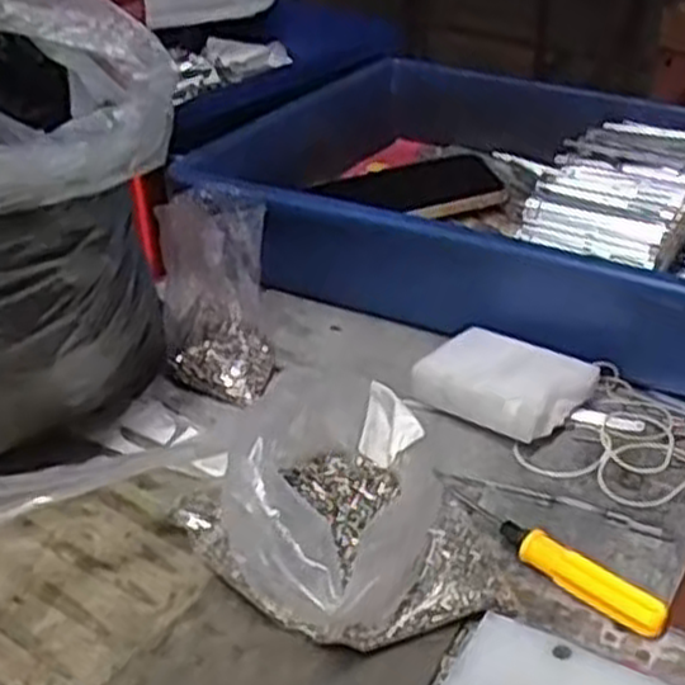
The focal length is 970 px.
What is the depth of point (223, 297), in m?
0.518
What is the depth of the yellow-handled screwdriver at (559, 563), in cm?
43.0
